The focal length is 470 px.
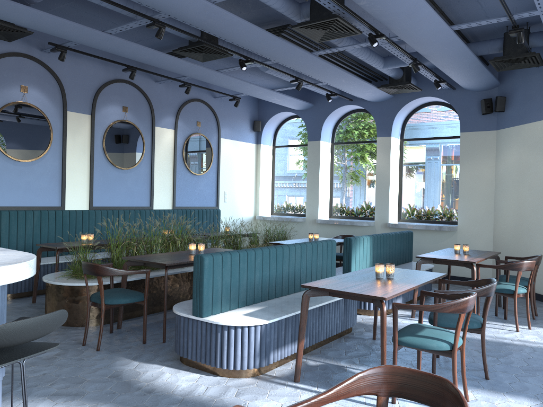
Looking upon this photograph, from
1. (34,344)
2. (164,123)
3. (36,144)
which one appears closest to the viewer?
(34,344)

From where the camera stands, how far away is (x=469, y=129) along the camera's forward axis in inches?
328

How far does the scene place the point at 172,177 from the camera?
902 cm

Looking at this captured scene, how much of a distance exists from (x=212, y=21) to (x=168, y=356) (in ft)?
11.8

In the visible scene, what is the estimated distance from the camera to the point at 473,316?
390 centimetres

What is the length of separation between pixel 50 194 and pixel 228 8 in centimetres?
379

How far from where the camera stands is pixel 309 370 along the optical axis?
390cm

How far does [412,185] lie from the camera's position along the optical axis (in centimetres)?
944

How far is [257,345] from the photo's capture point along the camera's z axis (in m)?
3.68

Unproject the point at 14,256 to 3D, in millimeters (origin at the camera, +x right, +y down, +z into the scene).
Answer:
(-1258, 258, 2303)

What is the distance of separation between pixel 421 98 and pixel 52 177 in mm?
6608

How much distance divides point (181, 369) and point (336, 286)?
145cm

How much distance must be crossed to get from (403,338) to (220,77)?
19.0ft

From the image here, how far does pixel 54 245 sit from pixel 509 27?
6.79 meters

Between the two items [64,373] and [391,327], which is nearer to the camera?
[64,373]

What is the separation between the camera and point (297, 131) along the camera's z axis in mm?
11064

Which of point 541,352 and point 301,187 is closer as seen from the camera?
point 541,352

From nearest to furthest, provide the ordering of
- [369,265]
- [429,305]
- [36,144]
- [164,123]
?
[429,305], [369,265], [36,144], [164,123]

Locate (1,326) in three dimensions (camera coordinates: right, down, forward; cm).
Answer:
(-95, 43, 166)

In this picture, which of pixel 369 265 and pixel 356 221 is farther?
pixel 356 221

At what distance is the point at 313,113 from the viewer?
33.6ft

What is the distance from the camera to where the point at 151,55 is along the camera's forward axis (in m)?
6.74

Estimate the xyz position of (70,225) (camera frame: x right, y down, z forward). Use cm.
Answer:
(-311, 34, 728)
